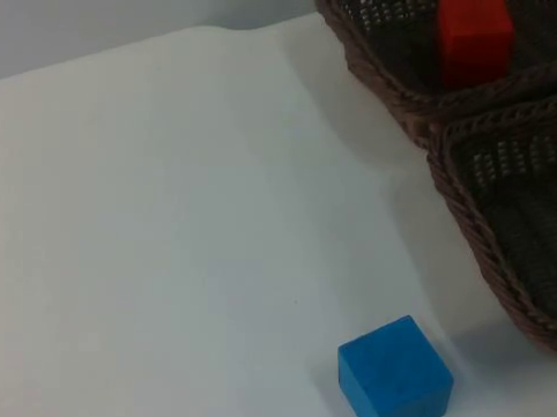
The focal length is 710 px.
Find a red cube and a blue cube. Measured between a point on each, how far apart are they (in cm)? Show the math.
Red cube: pixel (474, 35), depth ≈ 53.9 cm
Blue cube: pixel (393, 379), depth ≈ 39.9 cm
Gap in the image plane ≈ 25.5 cm
Depth gap = 53.9 - 39.9 = 14.0 cm
Straight-line distance = √(gap in the image plane² + depth gap²) = √(25.5² + 14.0²) = 29.1 cm
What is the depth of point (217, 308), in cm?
49.3
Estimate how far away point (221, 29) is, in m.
0.68
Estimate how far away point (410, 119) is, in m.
0.51
